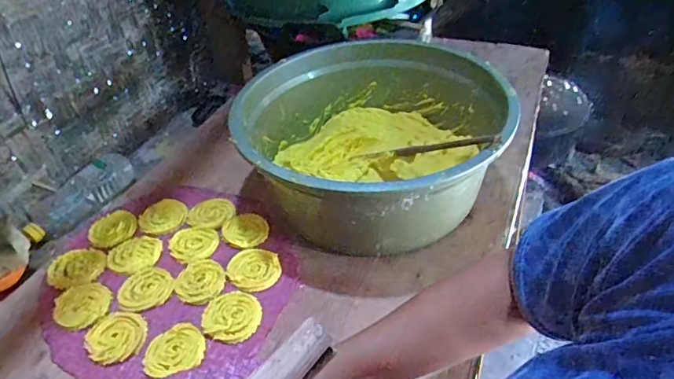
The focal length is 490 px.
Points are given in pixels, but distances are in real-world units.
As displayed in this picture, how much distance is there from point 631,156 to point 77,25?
2196 millimetres

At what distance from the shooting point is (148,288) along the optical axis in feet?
2.33

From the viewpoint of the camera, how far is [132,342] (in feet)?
2.11

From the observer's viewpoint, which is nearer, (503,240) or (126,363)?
(126,363)

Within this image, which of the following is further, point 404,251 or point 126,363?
point 404,251

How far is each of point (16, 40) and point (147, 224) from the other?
15.63 inches

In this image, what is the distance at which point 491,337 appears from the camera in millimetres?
470

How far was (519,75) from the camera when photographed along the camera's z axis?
1.12 m

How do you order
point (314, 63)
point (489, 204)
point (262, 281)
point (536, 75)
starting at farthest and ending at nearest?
1. point (536, 75)
2. point (314, 63)
3. point (489, 204)
4. point (262, 281)

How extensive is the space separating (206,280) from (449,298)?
372 millimetres

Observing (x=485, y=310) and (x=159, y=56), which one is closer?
(x=485, y=310)

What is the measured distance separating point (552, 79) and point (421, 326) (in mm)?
1835

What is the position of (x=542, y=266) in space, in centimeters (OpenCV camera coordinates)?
(16.4, 6.1, 39.3)

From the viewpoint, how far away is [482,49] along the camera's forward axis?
1.20 meters

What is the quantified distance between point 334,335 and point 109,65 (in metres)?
0.78

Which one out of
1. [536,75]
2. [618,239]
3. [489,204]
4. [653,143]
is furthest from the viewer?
[653,143]

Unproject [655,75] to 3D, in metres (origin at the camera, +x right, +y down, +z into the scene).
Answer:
(1.338, -0.477, 2.070)

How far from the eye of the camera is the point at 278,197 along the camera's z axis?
741mm

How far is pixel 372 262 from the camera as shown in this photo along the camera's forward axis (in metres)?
0.73

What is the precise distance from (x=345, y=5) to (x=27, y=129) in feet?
2.23

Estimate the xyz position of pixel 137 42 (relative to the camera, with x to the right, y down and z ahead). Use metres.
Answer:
(-0.445, -0.327, 1.101)

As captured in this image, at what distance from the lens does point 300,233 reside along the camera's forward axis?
30.00 inches

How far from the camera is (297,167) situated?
806mm
